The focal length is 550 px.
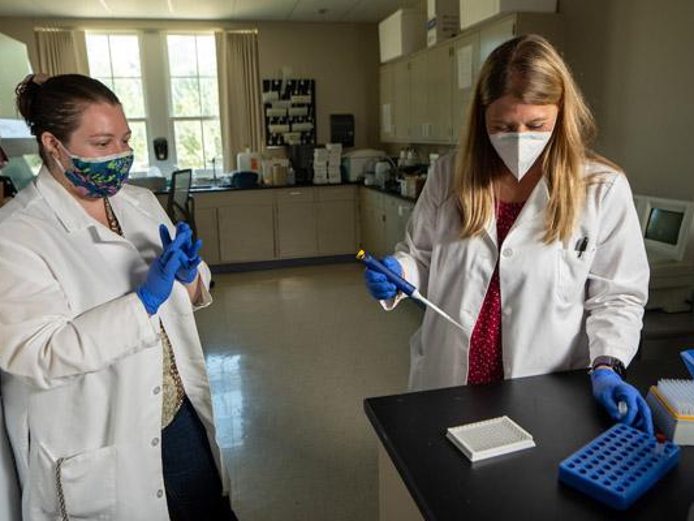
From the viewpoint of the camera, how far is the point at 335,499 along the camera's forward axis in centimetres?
208

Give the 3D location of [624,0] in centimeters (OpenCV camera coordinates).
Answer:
(140, -131, 277)

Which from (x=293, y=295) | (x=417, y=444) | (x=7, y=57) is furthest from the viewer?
(x=293, y=295)

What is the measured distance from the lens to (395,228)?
4.74m

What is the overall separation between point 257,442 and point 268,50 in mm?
4626

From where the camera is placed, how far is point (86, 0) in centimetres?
474

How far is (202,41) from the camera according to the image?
590cm

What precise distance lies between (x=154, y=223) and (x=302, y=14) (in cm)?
481

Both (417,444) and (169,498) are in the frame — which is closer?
(417,444)

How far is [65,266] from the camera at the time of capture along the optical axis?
110 cm

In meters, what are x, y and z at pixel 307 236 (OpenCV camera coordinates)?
(-0.40, -0.25, 5.64)

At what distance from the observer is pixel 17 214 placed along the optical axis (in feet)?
3.53

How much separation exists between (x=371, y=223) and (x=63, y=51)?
3.49 metres

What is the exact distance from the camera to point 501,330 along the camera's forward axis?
1259 mm

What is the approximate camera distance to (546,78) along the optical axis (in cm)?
115

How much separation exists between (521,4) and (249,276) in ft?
11.2

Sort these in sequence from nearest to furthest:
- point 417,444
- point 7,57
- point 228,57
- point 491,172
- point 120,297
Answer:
point 417,444
point 120,297
point 491,172
point 7,57
point 228,57

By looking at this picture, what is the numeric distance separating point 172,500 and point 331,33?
5.56 meters

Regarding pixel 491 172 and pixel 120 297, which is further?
pixel 491 172

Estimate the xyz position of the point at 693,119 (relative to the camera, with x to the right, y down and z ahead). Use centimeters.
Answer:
(153, -62, 242)

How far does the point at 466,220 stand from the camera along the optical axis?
1.28 m

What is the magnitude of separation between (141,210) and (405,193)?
332cm

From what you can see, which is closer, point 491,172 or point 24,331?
point 24,331
